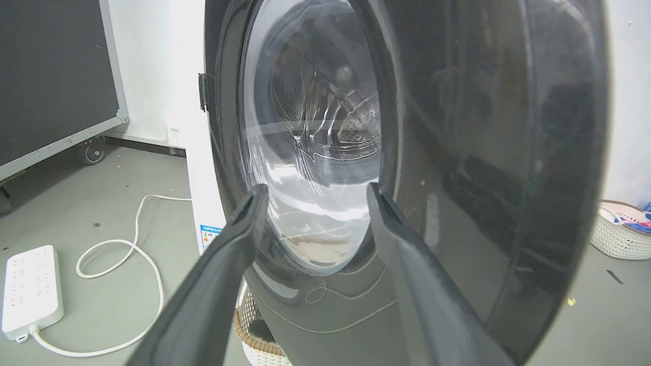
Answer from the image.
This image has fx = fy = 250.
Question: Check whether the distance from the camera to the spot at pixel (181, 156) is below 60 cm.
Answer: nope

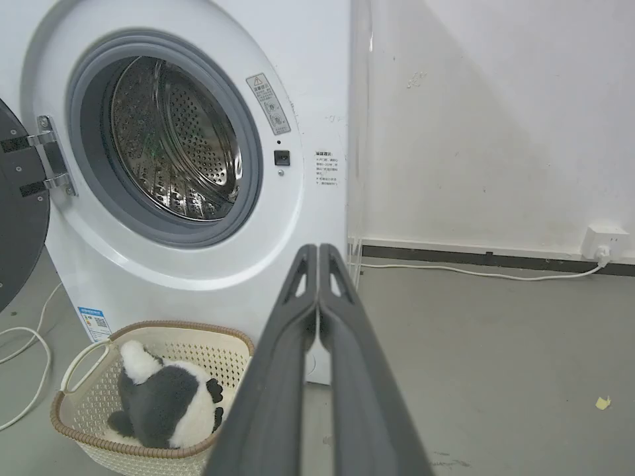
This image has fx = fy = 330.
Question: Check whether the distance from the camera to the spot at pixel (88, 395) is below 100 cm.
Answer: yep

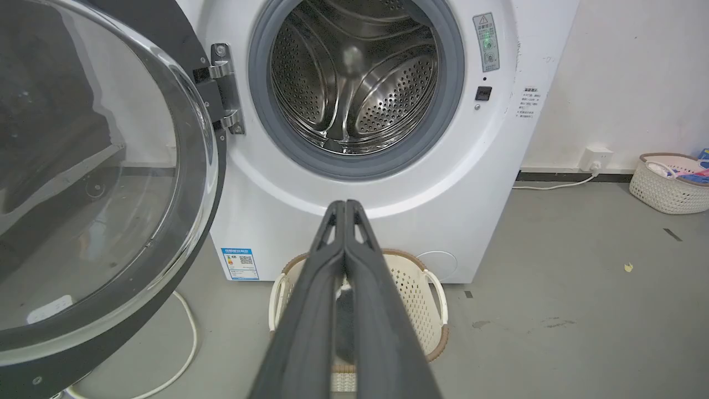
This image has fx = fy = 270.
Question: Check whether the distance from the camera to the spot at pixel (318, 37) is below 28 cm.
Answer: nope

